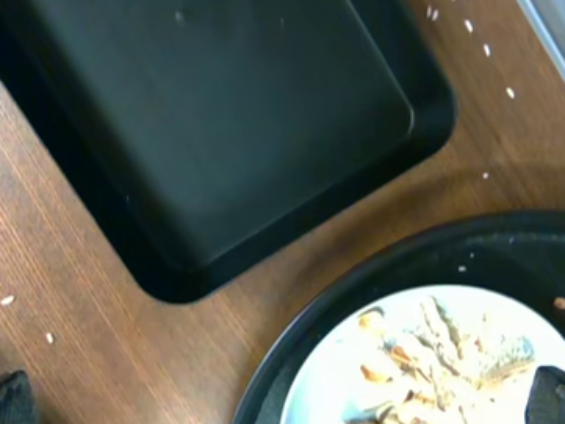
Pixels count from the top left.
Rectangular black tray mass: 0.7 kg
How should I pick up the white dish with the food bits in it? Keep it level, grip the rim
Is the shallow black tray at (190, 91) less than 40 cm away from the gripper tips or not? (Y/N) Y
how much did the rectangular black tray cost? Can't tell the price from the photo.
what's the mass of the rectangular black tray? 0.7 kg
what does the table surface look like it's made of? Wood, or a wood-look laminate
